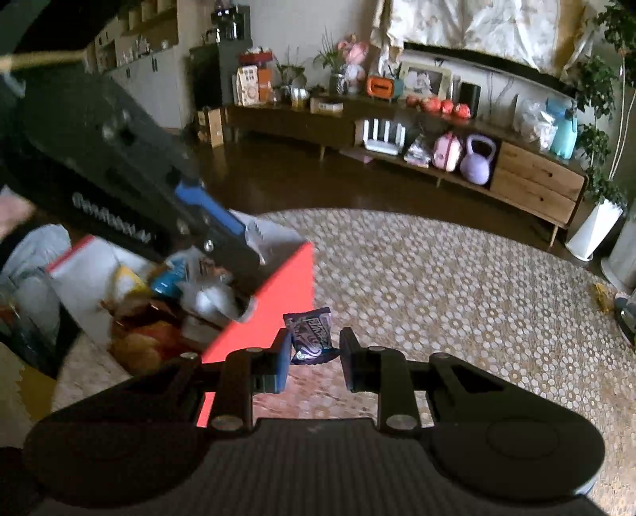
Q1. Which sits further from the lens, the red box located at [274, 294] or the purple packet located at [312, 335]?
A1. The red box

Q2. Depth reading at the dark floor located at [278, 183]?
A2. 1738 mm

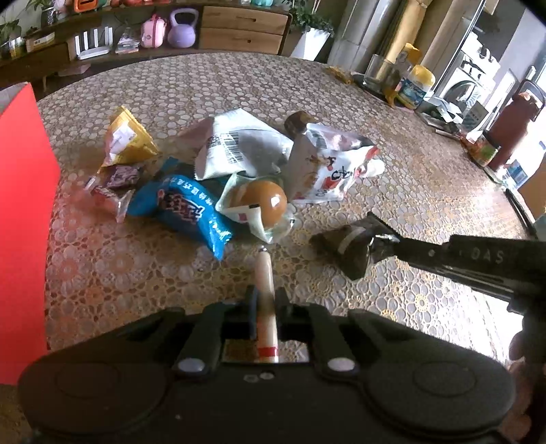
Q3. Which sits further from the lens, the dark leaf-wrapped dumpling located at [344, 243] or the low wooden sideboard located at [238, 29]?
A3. The low wooden sideboard

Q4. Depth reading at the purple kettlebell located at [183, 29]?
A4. 1044 mm

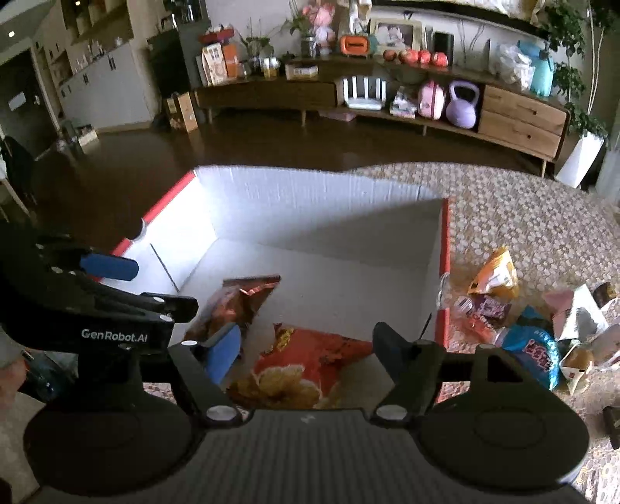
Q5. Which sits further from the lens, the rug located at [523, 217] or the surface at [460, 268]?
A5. The rug located at [523, 217]

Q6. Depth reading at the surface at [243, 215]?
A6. 339 mm

